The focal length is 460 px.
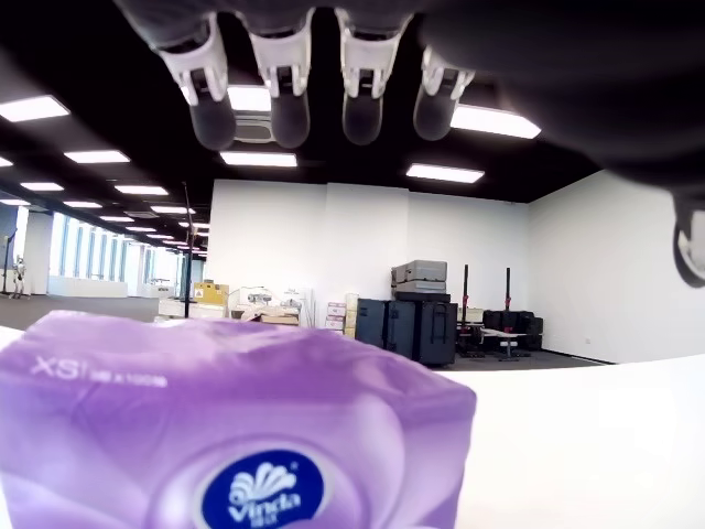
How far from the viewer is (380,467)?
0.099m

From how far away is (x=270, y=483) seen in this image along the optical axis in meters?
0.088

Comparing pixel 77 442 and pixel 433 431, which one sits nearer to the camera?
pixel 77 442

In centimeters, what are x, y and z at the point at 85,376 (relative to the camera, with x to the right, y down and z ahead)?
(-5.3, 2.2, 7.7)

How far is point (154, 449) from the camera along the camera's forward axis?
0.256 ft

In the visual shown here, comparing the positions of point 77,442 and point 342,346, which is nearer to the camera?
point 77,442

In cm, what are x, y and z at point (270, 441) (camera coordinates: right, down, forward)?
(-1.6, 3.6, 8.8)

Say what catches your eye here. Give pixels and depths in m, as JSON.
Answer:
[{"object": "tissue pack", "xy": [219, 431], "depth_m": 0.084}]

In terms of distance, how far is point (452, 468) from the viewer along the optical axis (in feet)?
0.357

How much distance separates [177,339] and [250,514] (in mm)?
50

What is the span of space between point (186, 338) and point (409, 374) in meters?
0.060

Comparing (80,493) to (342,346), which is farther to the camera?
(342,346)

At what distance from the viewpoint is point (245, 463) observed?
0.086 metres

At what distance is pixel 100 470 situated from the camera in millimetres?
72

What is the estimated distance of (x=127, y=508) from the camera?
7.4cm

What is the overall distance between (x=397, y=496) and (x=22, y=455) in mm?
87

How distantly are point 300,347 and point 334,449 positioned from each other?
0.126 ft

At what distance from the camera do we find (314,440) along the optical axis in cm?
9.3
